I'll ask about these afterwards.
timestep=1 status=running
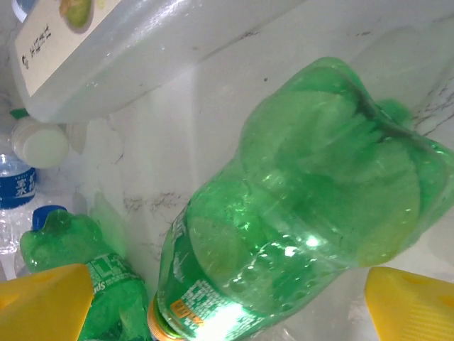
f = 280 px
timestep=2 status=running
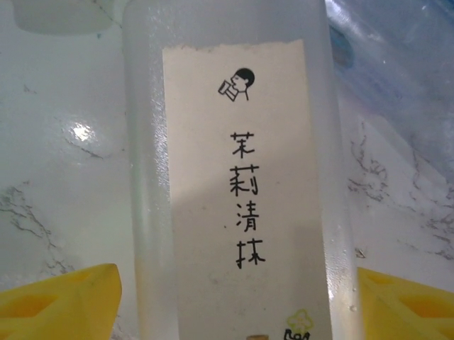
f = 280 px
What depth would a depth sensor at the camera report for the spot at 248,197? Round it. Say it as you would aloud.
six centimetres
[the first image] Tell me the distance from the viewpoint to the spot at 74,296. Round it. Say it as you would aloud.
eight centimetres
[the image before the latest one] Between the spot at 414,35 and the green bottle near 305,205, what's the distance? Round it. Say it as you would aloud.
seven centimetres
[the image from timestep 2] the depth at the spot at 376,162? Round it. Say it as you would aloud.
twelve centimetres
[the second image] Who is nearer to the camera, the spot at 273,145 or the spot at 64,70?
the spot at 273,145
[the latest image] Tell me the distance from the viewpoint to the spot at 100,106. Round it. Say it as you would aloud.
twelve centimetres
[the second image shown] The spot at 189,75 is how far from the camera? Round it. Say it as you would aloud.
six centimetres
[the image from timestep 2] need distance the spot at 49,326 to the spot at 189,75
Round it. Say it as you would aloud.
six centimetres
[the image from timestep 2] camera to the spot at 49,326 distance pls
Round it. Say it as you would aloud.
six centimetres
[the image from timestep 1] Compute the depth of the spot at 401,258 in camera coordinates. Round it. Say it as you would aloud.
eleven centimetres
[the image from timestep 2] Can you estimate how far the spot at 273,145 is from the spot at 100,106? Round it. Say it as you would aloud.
nine centimetres
